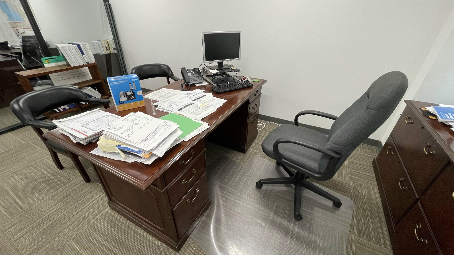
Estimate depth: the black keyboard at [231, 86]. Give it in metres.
2.09 metres
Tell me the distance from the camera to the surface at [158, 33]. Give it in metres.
3.34 metres
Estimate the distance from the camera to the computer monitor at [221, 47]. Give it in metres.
2.23 metres
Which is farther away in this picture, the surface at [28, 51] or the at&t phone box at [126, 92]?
the surface at [28, 51]
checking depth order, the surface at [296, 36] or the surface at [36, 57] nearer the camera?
the surface at [296, 36]
